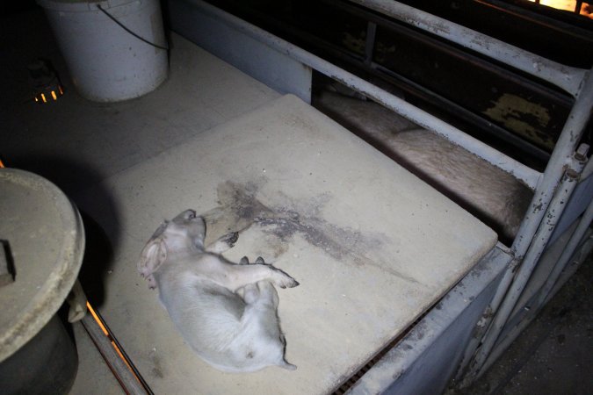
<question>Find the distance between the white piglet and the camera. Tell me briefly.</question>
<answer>Looks like 36.0 inches.</answer>
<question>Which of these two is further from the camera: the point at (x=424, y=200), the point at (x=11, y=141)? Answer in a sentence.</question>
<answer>The point at (x=11, y=141) is further.</answer>
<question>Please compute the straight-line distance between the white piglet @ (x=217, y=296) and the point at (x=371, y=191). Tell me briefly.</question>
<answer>roughly 15.1 inches</answer>
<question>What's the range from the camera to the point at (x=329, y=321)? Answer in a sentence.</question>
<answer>I'd estimate 36.5 inches.</answer>
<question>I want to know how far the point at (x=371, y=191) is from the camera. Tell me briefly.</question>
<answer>Somewhere near 44.0 inches.</answer>
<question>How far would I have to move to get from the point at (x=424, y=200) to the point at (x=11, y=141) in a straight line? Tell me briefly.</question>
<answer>approx 37.2 inches</answer>
